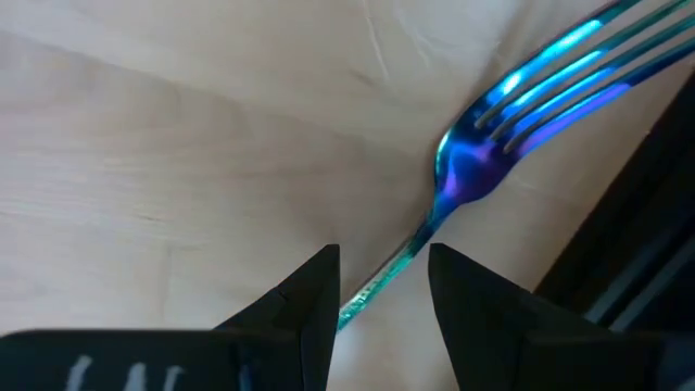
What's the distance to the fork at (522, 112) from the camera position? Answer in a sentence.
The fork at (522, 112) lies at roughly 9.3 cm from the camera.
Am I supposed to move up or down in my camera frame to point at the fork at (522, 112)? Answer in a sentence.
To point straight at the fork at (522, 112), the robot's hand shifts in its camera picture up.
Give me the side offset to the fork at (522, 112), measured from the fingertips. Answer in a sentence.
In the left-right direction, the fork at (522, 112) is displaced from the claw by 3.6 cm to the right.
